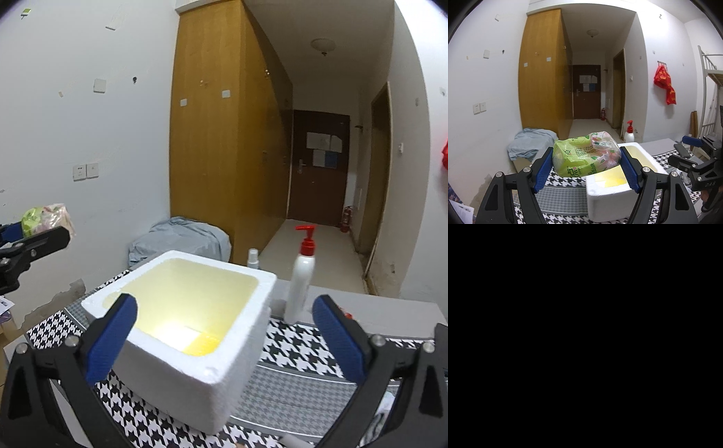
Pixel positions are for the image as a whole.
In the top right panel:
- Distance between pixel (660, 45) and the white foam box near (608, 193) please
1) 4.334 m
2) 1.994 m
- 2)
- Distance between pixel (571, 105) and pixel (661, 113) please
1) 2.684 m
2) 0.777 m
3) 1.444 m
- 1)
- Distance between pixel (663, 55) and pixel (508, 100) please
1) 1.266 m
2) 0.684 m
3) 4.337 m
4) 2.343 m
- 4)
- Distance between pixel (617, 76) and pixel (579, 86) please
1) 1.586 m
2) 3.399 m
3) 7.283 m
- 1)
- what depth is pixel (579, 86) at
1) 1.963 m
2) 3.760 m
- 2)
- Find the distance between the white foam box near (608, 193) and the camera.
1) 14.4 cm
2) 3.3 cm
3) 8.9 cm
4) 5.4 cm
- 1)
